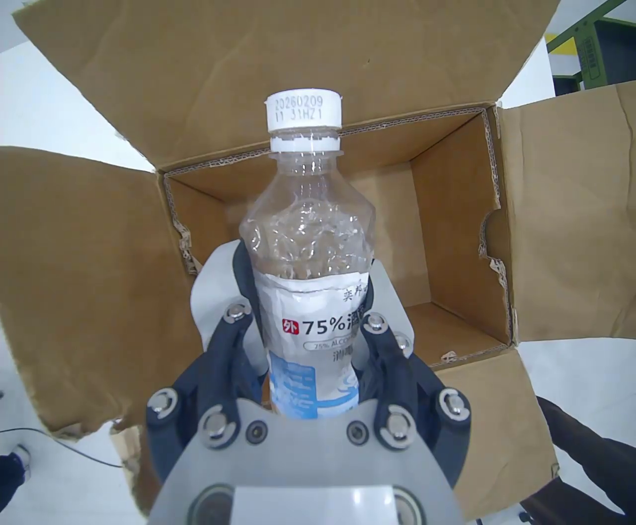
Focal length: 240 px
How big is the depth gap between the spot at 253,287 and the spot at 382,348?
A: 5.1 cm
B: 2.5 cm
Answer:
B
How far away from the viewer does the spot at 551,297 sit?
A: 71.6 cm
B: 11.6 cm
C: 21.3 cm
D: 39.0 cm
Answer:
C
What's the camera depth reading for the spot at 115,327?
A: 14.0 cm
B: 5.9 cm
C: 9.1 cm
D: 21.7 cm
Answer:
A
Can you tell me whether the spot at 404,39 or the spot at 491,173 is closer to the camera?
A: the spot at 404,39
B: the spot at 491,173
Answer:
A
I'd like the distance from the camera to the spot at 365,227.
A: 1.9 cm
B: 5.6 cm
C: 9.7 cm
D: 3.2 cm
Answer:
C
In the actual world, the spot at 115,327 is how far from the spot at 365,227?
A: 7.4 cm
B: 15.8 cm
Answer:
B
